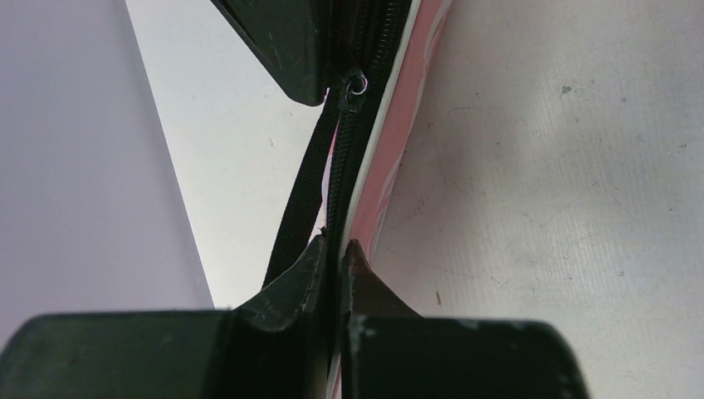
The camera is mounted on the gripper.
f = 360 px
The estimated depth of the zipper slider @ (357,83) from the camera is 11.8 centimetres.
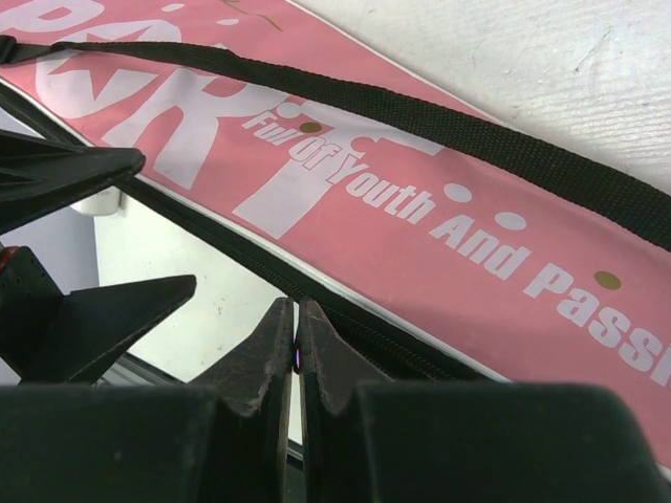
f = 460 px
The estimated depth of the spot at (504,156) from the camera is 23.9 centimetres.
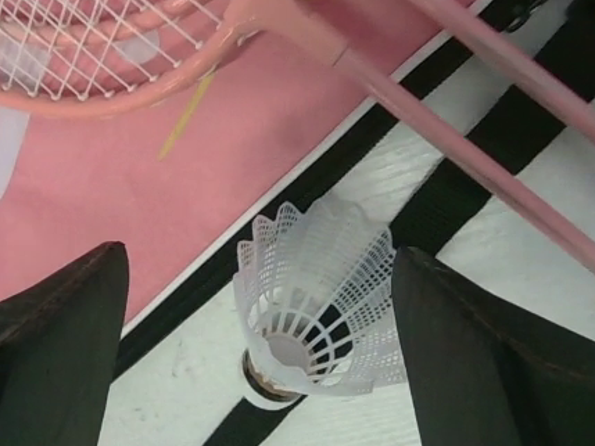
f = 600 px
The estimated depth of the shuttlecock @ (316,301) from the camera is 21.9 centimetres.
